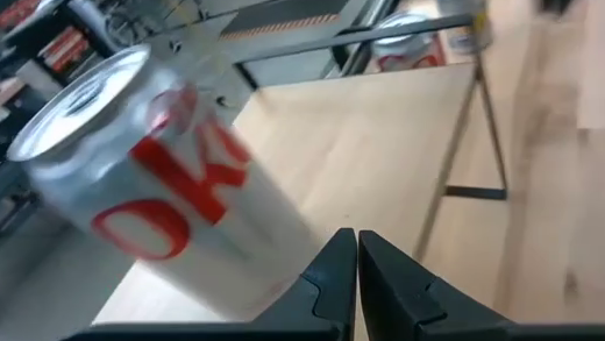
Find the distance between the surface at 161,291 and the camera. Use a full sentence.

Seen from the camera, the surface at 161,291 lies at a depth of 23.8cm.

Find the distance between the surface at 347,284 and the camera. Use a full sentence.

Seen from the camera, the surface at 347,284 lies at a depth of 7.0cm.

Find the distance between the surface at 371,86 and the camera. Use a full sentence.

Seen from the camera, the surface at 371,86 lies at a depth of 26.8cm.

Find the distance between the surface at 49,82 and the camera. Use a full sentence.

Seen from the camera, the surface at 49,82 lies at a depth of 295.9cm.

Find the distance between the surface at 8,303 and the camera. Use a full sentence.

Seen from the camera, the surface at 8,303 lies at a depth of 233.9cm.

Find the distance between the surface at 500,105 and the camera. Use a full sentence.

Seen from the camera, the surface at 500,105 lies at a depth of 39.0cm.

